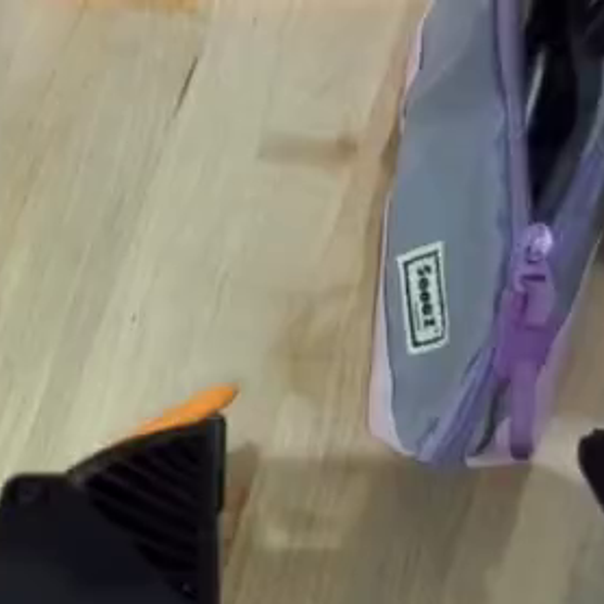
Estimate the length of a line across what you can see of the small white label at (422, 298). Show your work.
Physical size ≈ 3.8 cm
Edges: (419, 249), (426, 351)
Apparent size = √((426 − 419)² + (351 − 249)²) = 102 px
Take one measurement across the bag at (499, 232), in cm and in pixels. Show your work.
Physical size ≈ 14.6 cm
Edges: (461, 461), (528, 58)
Apparent size = √((528 − 461)² + (461 − 58)²) = 409 px
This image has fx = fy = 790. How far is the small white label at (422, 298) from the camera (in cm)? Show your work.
Distance = focal length × physical size ÷ apparent size = 790 × 3.8 ÷ 102 = 29.4 cm
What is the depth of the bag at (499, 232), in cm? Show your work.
Distance = focal length × physical size ÷ apparent size = 790 × 14.6 ÷ 409 = 28.2 cm
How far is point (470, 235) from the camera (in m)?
0.270
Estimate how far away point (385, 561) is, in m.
0.337
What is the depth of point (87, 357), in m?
0.370
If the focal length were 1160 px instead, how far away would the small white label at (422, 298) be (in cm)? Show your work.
Distance = focal length × physical size ÷ apparent size = 1160 × 3.8 ÷ 102 = 43.2 cm
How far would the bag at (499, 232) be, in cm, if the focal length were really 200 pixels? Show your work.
Distance = focal length × physical size ÷ apparent size = 200 × 14.6 ÷ 409 = 7.1 cm
